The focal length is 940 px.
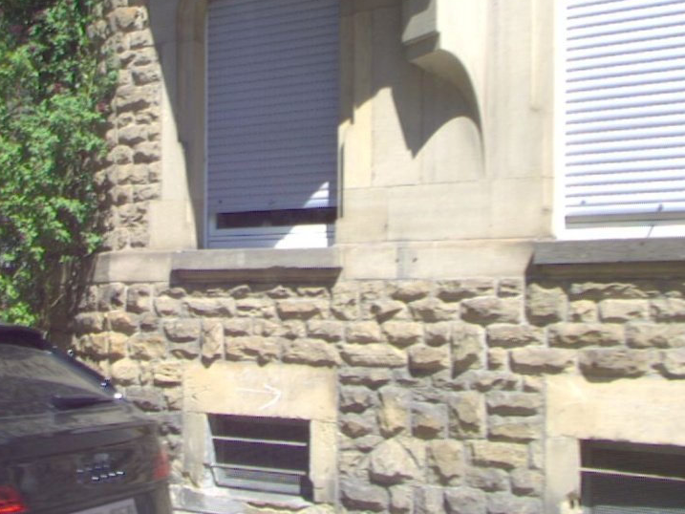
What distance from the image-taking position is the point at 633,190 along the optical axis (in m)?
5.86

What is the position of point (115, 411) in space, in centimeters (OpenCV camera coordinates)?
(-80, 53, 322)

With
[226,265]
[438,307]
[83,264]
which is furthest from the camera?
[83,264]

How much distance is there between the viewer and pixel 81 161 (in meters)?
7.04

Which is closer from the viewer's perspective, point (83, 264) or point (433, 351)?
point (433, 351)

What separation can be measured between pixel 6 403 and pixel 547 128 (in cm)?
391

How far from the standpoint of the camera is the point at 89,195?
7.20 m

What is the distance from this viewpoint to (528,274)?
576cm

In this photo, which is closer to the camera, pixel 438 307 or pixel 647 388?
pixel 647 388

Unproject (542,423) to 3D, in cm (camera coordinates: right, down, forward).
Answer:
(114, 94, 568)

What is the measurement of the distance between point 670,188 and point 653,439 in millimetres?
1384

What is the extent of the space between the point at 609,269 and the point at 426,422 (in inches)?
53.7

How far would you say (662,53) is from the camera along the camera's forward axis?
583 cm

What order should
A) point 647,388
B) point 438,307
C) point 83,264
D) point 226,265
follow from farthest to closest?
point 83,264
point 226,265
point 438,307
point 647,388

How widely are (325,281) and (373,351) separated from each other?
1.76ft

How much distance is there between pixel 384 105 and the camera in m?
6.18

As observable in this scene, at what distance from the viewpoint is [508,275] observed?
228 inches

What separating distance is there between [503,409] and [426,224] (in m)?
1.19

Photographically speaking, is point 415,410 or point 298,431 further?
point 298,431

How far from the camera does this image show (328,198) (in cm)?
650

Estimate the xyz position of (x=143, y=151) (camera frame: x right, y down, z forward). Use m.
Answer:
(-1.46, -0.75, 6.79)

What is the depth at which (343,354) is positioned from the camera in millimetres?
6130

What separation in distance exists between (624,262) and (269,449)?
258 cm
